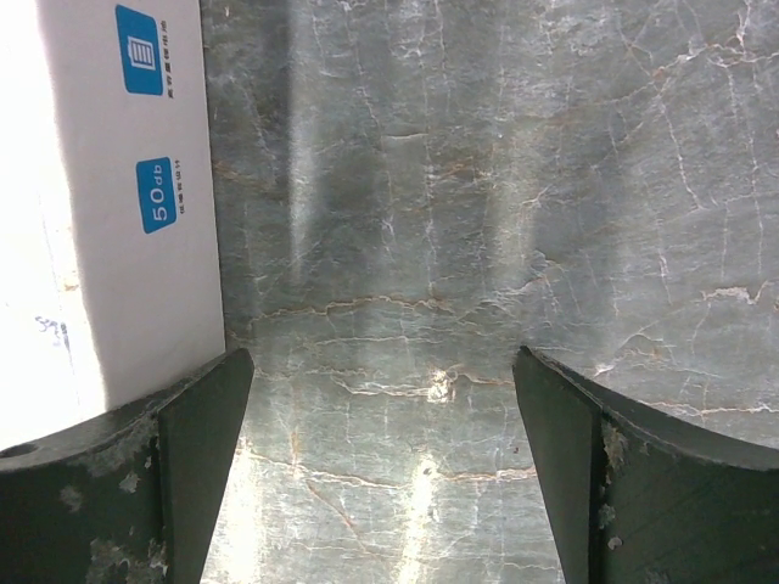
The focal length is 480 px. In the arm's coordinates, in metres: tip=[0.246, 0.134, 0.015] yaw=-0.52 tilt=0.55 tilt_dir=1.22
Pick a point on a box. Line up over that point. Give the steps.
Box: at (112, 295)
Going straight down, the gripper lands at: (383, 350)
Offset right in the picture ≈ -0.053 m
Offset up in the picture ≈ 0.035 m
Picture right, in the arm's axes = (cos(yaw), sin(yaw)) = (cos(-0.52), sin(-0.52)) = (0.868, -0.497)
Picture up, in the arm's axes = (-sin(yaw), cos(yaw)) = (0.497, 0.868)
Move = offset right × picture right + offset up × picture up = -0.053 × (0.868, -0.497) + 0.035 × (0.497, 0.868) = (-0.029, 0.057) m
New position = tip + move = (0.246, 0.134) + (-0.029, 0.057) = (0.217, 0.191) m
Distance to move = √((-0.029)² + 0.057²) = 0.064 m
Already lined up (within 0.02 m)? 0.064 ≥ 0.02, so no
